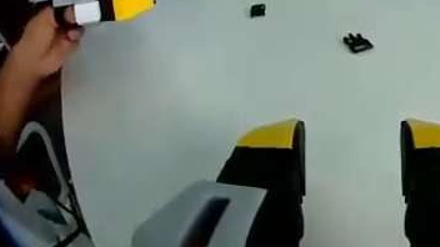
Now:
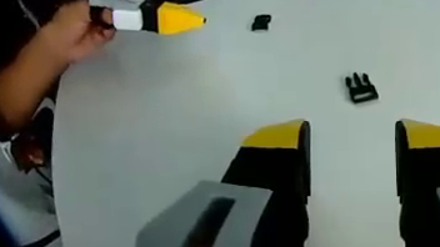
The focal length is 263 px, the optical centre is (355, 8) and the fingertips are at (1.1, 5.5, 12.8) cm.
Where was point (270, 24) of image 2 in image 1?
[266, 11]
